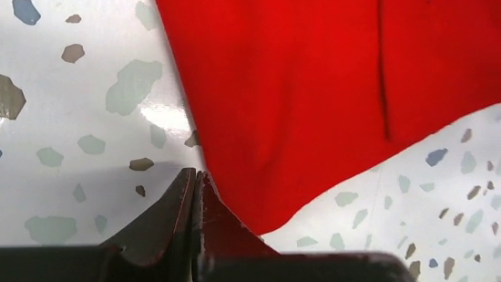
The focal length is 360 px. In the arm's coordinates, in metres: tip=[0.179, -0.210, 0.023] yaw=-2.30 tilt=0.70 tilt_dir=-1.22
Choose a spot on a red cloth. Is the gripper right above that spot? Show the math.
Red cloth: at (333, 24)
Spot straight below the gripper: (184, 164)
Offset right in the image ≈ 0.076 m
Offset up in the image ≈ 0.064 m
Image right, in the arm's axes = (cos(yaw), sin(yaw)) = (cos(-2.30), sin(-2.30)) = (-0.666, -0.746)
Image up, in the arm's axes = (-sin(yaw), cos(yaw)) = (0.746, -0.666)
Move = offset right · image right + offset up · image up = 0.076 · (-0.666, -0.746) + 0.064 · (0.746, -0.666) = (-0.003, -0.099) m
Target = tip + move = (0.179, -0.210) + (-0.003, -0.099) = (0.176, -0.309) m
Distance to move = √((-0.003)² + (-0.099)²) = 0.099 m
Lined up (within 0.02 m)? 0.099 ≥ 0.02, so no
